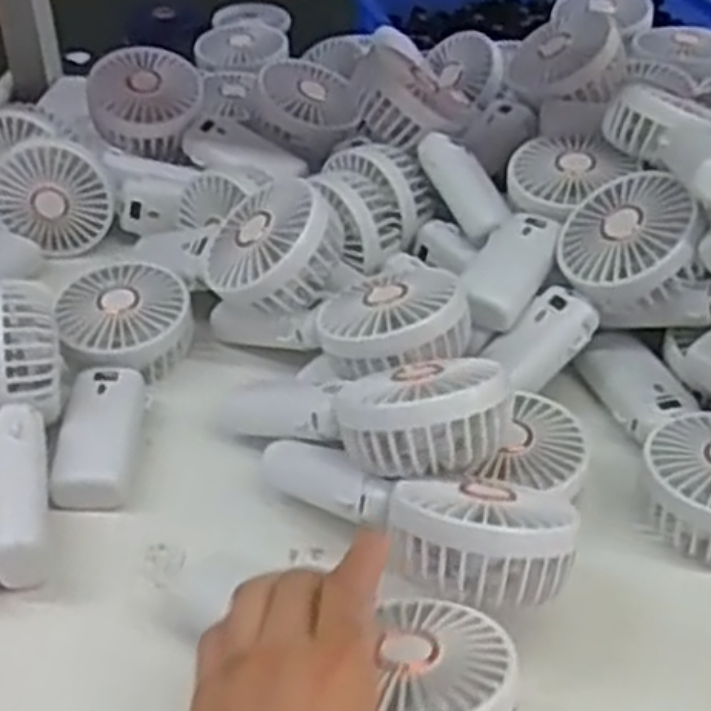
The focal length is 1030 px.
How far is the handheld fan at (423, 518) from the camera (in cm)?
50.8
